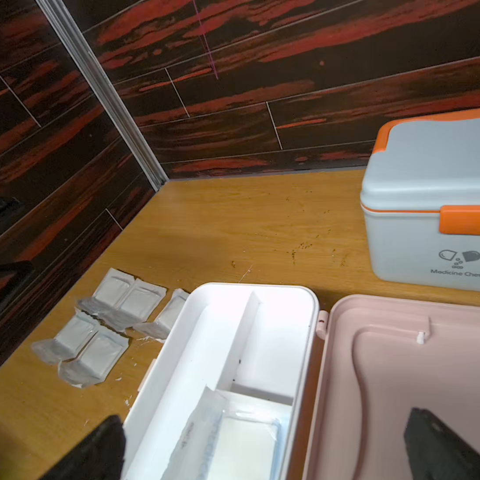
The white divided tray at (240, 340) lies ahead of the gripper tips, along the gripper axis, by 170 mm.
Relative to the jaws, the side-to-side position of the white divided tray at (240, 340) is 23 mm left.
Measured left/right from the fingertips, the pink lid at (476, 373) sits 168 mm right.
